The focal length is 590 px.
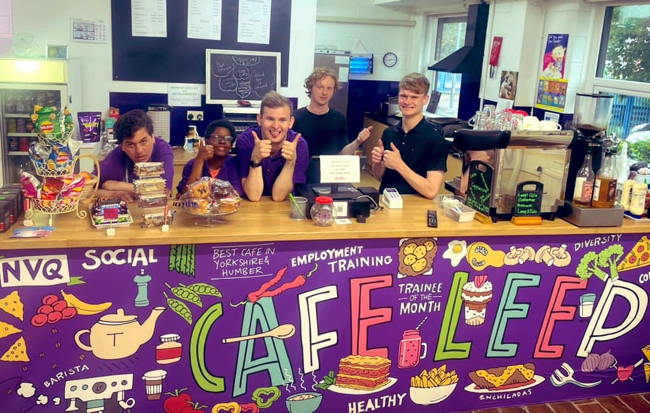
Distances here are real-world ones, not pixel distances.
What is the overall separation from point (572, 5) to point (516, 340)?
9.97 feet

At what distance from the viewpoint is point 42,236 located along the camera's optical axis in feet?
7.47

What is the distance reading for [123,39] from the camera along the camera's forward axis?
210 inches

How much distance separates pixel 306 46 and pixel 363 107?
273 centimetres

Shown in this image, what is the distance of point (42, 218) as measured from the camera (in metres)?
2.45

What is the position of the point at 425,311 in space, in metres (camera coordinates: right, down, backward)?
(0.47, 0.49, -2.77)

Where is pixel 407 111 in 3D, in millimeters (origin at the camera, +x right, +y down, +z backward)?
(454, -524, -3248)

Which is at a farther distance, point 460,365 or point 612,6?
point 612,6

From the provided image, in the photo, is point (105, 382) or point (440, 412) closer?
point (105, 382)

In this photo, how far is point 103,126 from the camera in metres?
5.41

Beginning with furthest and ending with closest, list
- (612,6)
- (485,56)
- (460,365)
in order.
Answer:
1. (485,56)
2. (612,6)
3. (460,365)

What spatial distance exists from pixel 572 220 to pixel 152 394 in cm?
209

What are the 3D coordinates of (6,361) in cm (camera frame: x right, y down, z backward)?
(-128, 62, -236)

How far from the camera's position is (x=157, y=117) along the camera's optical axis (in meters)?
5.25

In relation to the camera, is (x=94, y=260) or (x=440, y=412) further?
(x=440, y=412)

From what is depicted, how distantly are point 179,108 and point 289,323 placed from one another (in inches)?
140

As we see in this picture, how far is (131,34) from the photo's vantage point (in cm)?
534

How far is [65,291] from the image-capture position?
7.72 feet

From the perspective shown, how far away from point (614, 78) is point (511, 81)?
91cm

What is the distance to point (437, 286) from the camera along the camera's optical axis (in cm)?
275

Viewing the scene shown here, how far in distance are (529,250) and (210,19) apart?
392 cm

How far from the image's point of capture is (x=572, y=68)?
4742 millimetres

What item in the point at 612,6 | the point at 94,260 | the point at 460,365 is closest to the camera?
the point at 94,260
